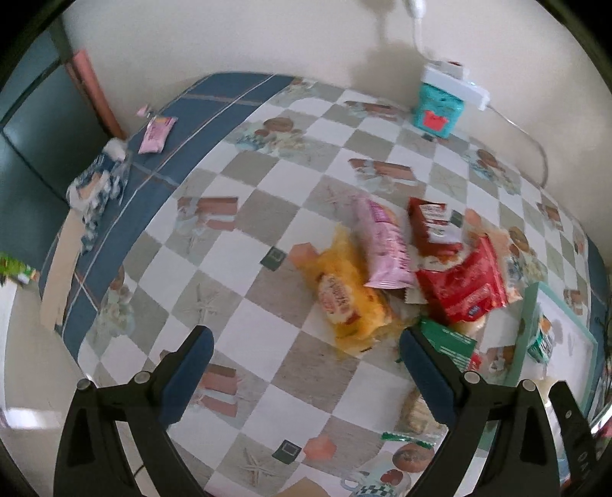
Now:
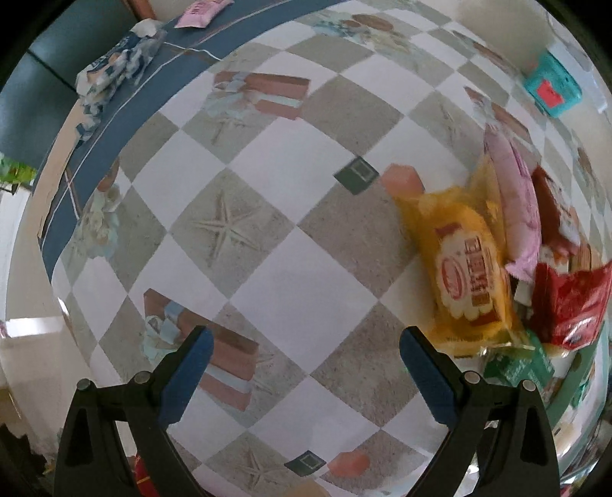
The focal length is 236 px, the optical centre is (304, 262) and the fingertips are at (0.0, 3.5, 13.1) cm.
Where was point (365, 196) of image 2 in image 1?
[280, 270]
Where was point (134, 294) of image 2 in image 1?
[153, 355]
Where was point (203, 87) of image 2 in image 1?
[171, 211]
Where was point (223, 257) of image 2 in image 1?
[206, 323]
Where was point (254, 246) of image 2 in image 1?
[223, 313]
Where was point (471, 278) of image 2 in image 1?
[336, 299]
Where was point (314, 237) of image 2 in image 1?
[255, 302]
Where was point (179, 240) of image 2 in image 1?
[178, 317]
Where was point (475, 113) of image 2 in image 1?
[357, 180]
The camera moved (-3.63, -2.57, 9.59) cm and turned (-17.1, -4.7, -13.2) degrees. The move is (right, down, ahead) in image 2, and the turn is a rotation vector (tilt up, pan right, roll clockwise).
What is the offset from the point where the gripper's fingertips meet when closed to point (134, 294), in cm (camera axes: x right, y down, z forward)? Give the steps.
Match in image 1: (153, 355)
Lens distortion: too large to triangulate
Depth by eye ≈ 14.0 cm
Right of the camera ≈ -12.6 cm
Down from the camera ≈ 2.3 cm
Offset = (right, down, depth) - fingertips = (-12.6, 2.3, 14.0) - (0.0, 3.5, 13.1) = (-12.6, -1.2, 0.9) cm
Is that point where the fingertips would close? no
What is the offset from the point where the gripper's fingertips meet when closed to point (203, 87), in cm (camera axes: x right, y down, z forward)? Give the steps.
Match in image 1: (171, 211)
Lens distortion: too large to triangulate
Depth by eye ≈ 15.3 cm
Right of the camera ≈ -9.1 cm
Down from the camera ≈ -15.8 cm
Offset = (right, down, depth) - fingertips = (-9.1, -15.8, 15.3) - (0.0, 3.5, 13.1) = (-9.1, -19.3, 2.2) cm
Is that point where the fingertips would close? no
